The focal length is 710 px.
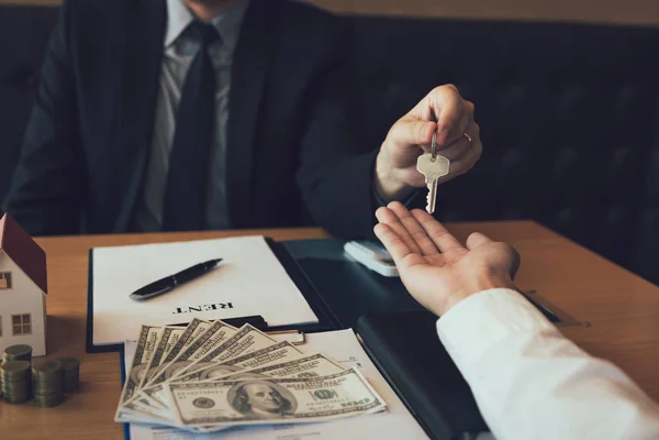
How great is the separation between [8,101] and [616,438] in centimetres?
151

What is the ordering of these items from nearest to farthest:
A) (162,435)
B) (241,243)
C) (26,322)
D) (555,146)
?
(162,435) < (26,322) < (241,243) < (555,146)

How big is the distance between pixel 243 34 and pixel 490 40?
752 mm

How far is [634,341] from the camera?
2.69 ft

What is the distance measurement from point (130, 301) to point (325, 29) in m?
0.78

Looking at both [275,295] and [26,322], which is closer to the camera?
[26,322]

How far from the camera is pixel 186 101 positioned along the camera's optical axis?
1298 millimetres

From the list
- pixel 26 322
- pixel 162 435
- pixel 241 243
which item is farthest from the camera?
pixel 241 243

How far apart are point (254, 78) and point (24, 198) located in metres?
0.47

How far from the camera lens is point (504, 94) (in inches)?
73.5

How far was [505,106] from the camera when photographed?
187cm

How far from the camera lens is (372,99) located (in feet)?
5.90

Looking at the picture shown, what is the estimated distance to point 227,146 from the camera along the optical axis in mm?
1324

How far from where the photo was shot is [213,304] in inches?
32.3

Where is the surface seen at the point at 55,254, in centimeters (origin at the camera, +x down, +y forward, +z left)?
(5, 100, 39)

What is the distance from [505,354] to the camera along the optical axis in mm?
580

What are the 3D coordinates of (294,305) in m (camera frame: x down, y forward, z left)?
(0.10, 0.83, 0.04)

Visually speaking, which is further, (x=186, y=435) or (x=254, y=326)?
(x=254, y=326)

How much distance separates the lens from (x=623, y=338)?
827mm

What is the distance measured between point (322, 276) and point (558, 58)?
4.00 feet

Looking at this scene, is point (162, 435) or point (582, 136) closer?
point (162, 435)

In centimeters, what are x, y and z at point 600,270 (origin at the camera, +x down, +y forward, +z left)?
(7, 106, -40)

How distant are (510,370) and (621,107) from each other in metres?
1.58
